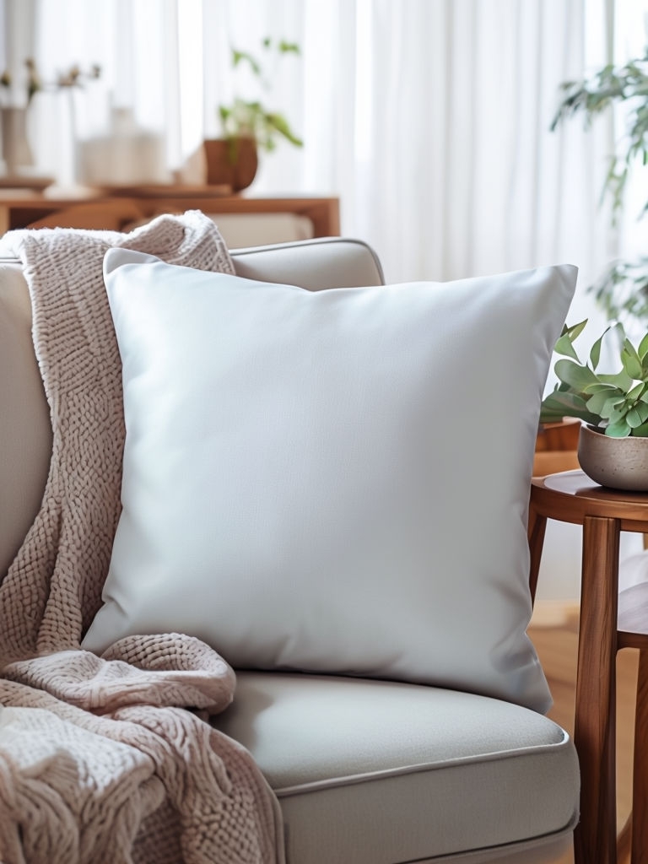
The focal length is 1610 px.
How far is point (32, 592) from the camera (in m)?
1.927
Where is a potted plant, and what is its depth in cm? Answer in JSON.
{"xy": [247, 124], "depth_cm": 312.3}
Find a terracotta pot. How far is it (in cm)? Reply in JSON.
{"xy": [230, 162], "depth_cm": 307.8}
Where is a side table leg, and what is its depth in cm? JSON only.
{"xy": [535, 546], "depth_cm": 224.3}
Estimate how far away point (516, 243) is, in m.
3.361
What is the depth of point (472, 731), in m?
1.779
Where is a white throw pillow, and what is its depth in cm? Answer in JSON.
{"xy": [332, 470], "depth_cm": 184.7}
